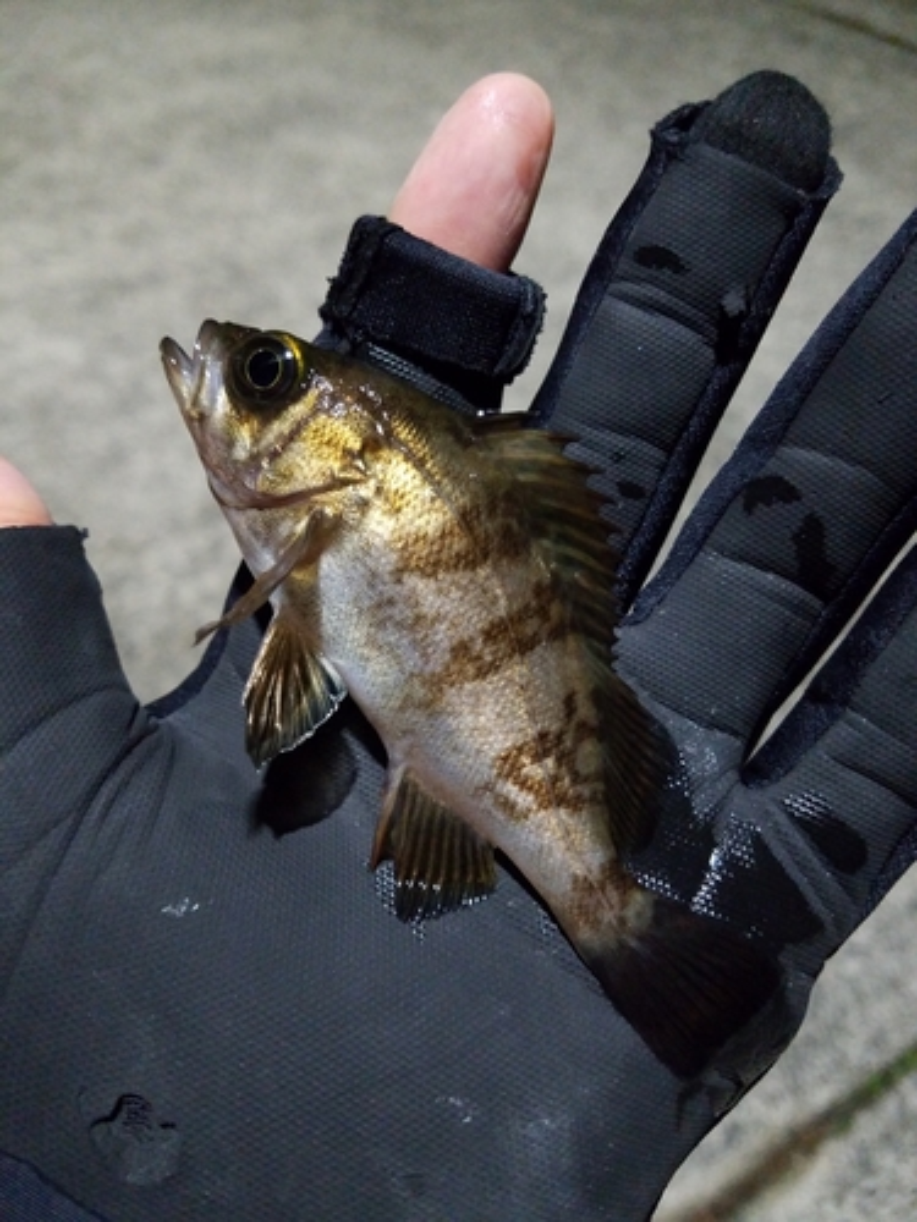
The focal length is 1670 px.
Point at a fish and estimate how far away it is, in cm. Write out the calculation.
Position in the image: (456, 658)
Edge pixels: (213, 321), (720, 1047)
Apparent size = sqrt((720 - 213)**2 + (1047 - 321)**2) = 886 px
Real size ~ 12.0 cm
Distance from the camera = focal length * real size / apparent size = 1670 * 12.0 / 886 = 22.6 cm
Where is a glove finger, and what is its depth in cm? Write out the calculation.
Position in the image: (685, 299)
Edge pixels: (622, 592), (778, 74)
Apparent size = sqrt((778 - 622)**2 + (592 - 74)**2) = 541 px
Real size ~ 8.4 cm
Distance from the camera = focal length * real size / apparent size = 1670 * 8.4 / 541 = 25.9 cm
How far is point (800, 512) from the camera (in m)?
0.254
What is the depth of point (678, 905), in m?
0.231
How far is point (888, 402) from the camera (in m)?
0.251
